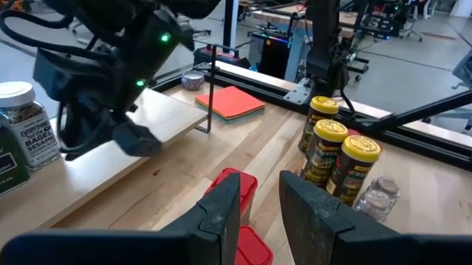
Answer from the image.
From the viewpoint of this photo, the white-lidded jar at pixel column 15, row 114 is 11.6 inches away.
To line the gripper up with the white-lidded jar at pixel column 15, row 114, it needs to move 10.6 inches to the left.
